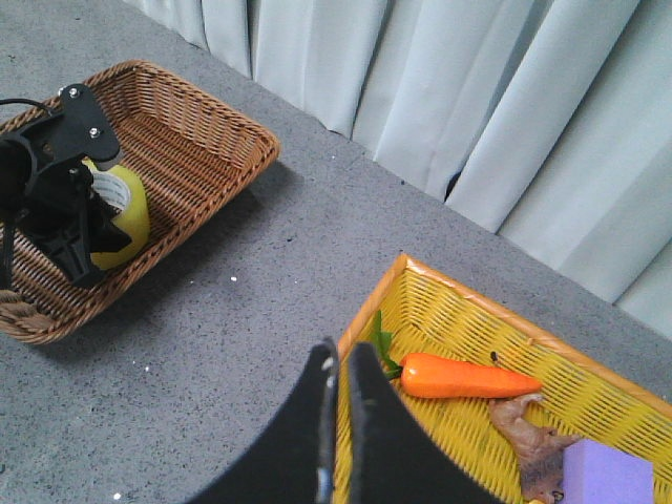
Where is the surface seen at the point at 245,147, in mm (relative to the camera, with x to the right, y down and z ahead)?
(-114, -112, 615)

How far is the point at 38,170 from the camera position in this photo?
356 mm

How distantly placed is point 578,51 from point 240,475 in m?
0.507

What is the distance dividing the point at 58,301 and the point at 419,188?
0.440 metres

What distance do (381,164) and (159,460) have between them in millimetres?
446

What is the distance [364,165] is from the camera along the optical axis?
0.700m

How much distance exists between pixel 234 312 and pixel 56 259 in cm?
18.8

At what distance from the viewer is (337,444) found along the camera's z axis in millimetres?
87

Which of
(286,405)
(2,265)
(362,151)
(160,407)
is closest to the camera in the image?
(286,405)

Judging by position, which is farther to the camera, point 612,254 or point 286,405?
point 612,254

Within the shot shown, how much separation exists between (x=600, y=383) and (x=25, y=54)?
0.809 metres

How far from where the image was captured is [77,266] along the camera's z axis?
0.377 metres

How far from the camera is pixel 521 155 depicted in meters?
0.569

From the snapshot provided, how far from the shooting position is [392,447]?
0.238ft

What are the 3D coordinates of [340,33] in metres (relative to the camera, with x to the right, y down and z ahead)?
(0.001, -0.248, 0.615)

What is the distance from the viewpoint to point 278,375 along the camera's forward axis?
1.632 ft

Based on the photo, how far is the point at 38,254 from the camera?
0.511m

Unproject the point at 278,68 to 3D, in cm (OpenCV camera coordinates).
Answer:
(-8.5, -23.8, 71.3)

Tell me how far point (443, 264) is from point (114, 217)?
36.5 centimetres

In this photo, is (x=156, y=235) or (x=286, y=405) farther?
(x=156, y=235)

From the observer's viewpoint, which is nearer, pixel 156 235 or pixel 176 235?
pixel 176 235

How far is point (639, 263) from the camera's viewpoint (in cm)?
57.8

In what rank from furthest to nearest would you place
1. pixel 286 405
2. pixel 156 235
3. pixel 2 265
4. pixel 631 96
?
pixel 156 235 → pixel 631 96 → pixel 2 265 → pixel 286 405
